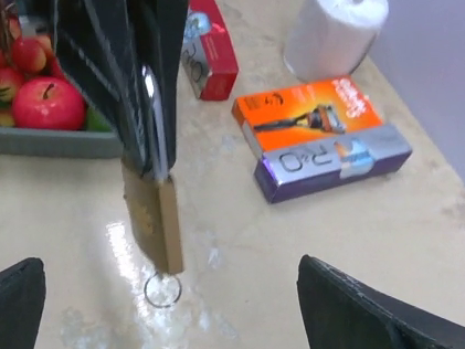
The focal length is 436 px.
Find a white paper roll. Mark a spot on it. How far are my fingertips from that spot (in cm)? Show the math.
Where the fingertips would meet: at (170, 266), depth ≈ 14.9 cm
White paper roll: at (336, 20), depth ≈ 52.8 cm
Forward = object depth - fingertip depth = 52.8 - 14.9 = 37.9 cm
Right of the fingertips ≈ 20.0 cm
Down from the fingertips ≈ -25.6 cm
Total distance = √(forward² + right² + down²) = √(37.9² + 20.0² + (-25.6)²) = 49.9 cm
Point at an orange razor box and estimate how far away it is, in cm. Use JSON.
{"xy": [309, 115], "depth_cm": 55.8}
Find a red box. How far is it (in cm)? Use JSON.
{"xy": [208, 42], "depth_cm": 57.6}
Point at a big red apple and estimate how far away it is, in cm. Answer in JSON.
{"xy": [47, 104], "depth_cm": 46.4}
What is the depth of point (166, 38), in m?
0.190
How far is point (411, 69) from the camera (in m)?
0.602
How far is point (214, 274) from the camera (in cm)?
46.1
